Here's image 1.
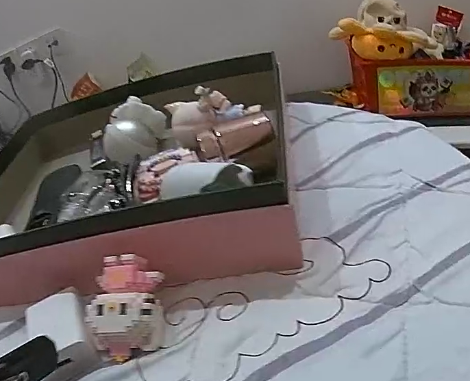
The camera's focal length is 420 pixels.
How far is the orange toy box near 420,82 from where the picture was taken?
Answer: ~93.6 cm
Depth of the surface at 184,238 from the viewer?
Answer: ~23.3 cm
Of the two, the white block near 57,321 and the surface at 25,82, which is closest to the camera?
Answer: the white block near 57,321
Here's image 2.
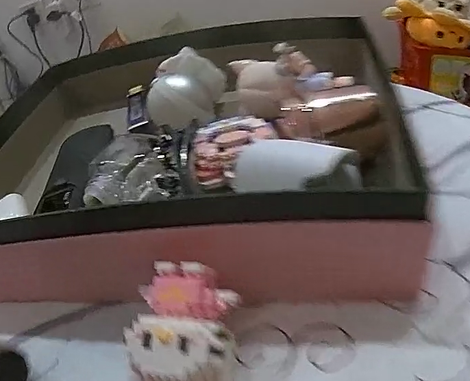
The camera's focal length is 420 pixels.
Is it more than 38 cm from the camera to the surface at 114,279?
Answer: no
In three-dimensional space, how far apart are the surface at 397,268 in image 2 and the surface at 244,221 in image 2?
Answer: ~6.5 cm
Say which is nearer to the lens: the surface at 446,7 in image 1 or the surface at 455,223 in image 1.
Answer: the surface at 455,223 in image 1
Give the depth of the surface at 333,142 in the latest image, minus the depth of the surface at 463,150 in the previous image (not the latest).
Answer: -66.9 cm
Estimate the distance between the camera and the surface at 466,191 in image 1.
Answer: ~26.3 cm
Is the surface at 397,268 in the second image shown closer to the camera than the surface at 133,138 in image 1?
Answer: yes
